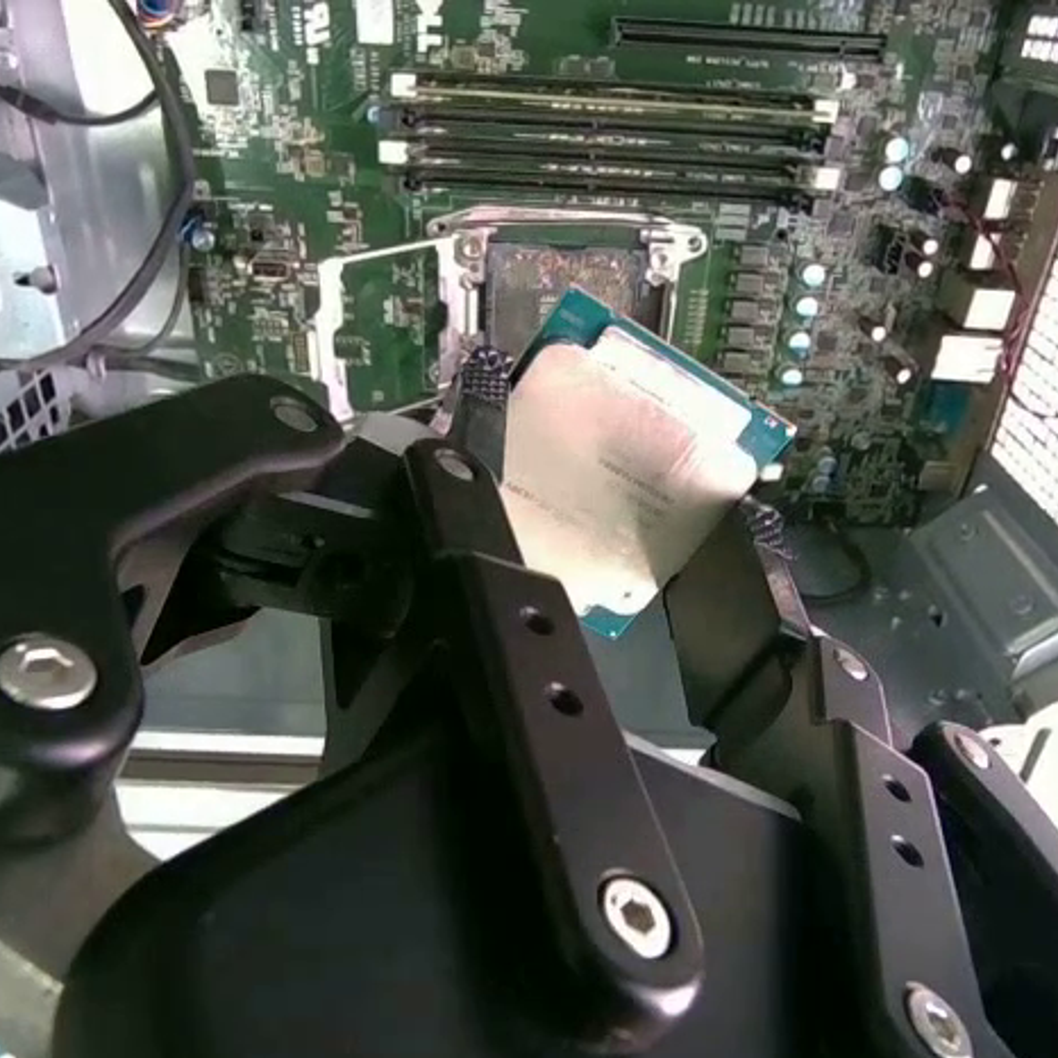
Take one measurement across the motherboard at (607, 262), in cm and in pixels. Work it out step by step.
Physical size ≈ 27.8 cm
Endpoints: (194, 262), (943, 262)
Size in pixels = 943 − 194 = 749 px
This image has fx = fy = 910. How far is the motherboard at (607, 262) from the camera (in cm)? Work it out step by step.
Distance from the camera = focal length × physical size / size in pixels = 910 × 27.8 / 749 = 33.8 cm
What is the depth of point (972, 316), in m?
0.32
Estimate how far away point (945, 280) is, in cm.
33.3
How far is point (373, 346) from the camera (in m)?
0.35
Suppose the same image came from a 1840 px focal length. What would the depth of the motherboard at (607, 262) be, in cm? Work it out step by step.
Distance from the camera = focal length × physical size / size in pixels = 1840 × 27.8 / 749 = 68.3 cm
